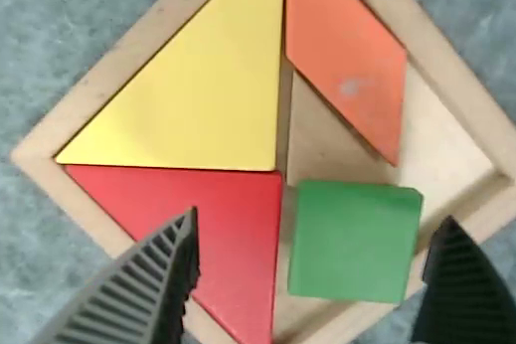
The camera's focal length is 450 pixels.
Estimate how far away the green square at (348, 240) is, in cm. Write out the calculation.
Real span ≈ 3.3 cm
Edge pixels: (294, 234), (414, 248)
Span in pixels = √((414 − 294)² + (248 − 234)²) = 121 px
Distance from the camera = focal length × real span ÷ span in pixels = 450 × 3.3 ÷ 121 = 12.3 cm
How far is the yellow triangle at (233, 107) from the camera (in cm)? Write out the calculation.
Real span ≈ 4.0 cm
Edge pixels: (168, 43), (274, 147)
Span in pixels = √((274 − 168)² + (147 − 43)²) = 148 px
Distance from the camera = focal length × real span ÷ span in pixels = 450 × 4.0 ÷ 148 = 12.2 cm
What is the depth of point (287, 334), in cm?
15.0
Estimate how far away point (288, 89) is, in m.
0.119
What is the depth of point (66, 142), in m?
0.127
